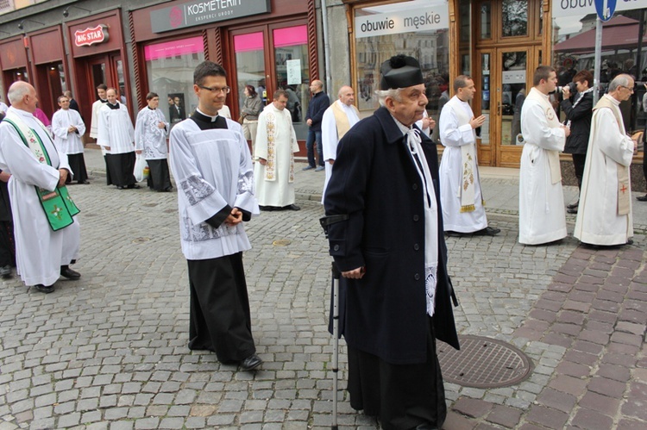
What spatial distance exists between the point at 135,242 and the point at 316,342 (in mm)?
4158

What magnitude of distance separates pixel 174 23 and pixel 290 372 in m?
14.3

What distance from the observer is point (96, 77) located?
20.3 meters

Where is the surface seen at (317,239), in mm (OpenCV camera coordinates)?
(-83, 310, 7734)

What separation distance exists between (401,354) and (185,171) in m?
1.89

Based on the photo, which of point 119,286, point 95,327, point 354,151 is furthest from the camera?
point 119,286

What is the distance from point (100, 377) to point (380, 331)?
2.16 metres

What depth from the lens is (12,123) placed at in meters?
5.72

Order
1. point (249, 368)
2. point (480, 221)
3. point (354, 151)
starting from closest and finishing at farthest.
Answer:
point (354, 151) → point (249, 368) → point (480, 221)

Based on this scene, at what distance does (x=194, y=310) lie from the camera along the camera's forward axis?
4449mm

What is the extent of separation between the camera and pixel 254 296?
571cm

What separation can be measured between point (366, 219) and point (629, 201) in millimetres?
4655

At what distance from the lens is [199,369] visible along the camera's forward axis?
13.9 ft

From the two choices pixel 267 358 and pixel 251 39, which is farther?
pixel 251 39

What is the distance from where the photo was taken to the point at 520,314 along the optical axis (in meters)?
5.04

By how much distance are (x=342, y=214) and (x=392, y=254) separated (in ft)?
1.09

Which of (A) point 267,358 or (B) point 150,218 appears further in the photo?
(B) point 150,218

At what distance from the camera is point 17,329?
5.16m

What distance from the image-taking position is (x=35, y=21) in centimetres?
2155

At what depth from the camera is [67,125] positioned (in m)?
13.7

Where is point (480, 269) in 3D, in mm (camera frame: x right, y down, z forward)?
(1626, 561, 6223)

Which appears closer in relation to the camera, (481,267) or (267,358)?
(267,358)

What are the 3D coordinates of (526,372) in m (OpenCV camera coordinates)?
(1.37, 1.06, 4.06)
